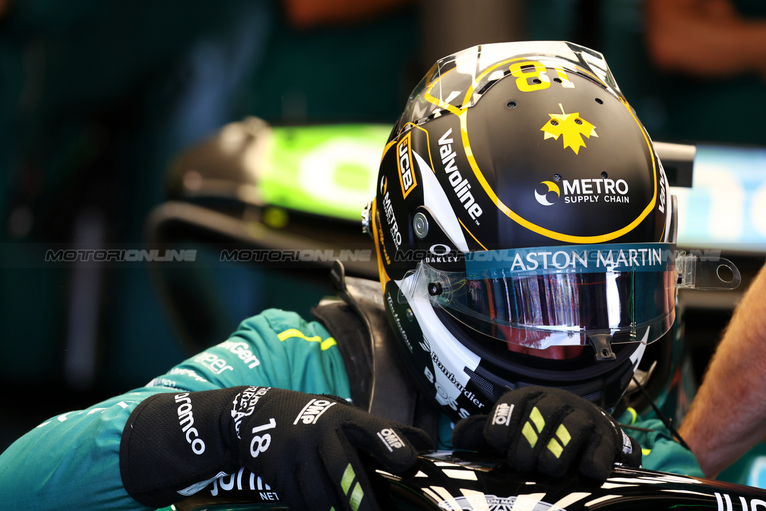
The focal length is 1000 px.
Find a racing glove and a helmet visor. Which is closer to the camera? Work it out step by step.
Racing glove: pixel (550, 434), depth ≈ 69.6 cm
Helmet visor: pixel (558, 294), depth ≈ 82.0 cm
Compare the depths: 69.6 < 82.0
Closer to the camera: racing glove
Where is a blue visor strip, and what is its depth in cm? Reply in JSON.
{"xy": [571, 260], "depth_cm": 81.4}
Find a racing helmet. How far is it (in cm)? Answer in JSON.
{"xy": [521, 228], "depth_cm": 82.5}
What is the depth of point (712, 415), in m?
1.091
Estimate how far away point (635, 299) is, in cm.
83.4
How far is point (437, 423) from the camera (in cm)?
94.4
